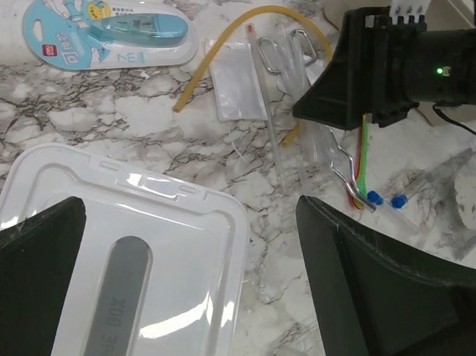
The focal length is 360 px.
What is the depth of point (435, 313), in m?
0.06
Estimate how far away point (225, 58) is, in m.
0.40
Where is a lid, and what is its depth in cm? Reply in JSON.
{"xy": [150, 306], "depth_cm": 29.4}
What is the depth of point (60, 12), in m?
0.34
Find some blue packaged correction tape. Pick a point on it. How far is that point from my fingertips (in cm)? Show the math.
Where the fingertips would meet: at (192, 205), depth ≈ 14.9 cm
Blue packaged correction tape: at (86, 33), depth ≈ 34.5 cm
Forward = object depth − fingertip depth = 34.5 − 14.9 = 19.6 cm
Right of the fingertips ≈ -11.0 cm
Down from the fingertips ≈ -13.9 cm
Straight-line distance = √(forward² + right² + down²) = √(19.6² + (-11.0)² + (-13.9)²) = 26.4 cm
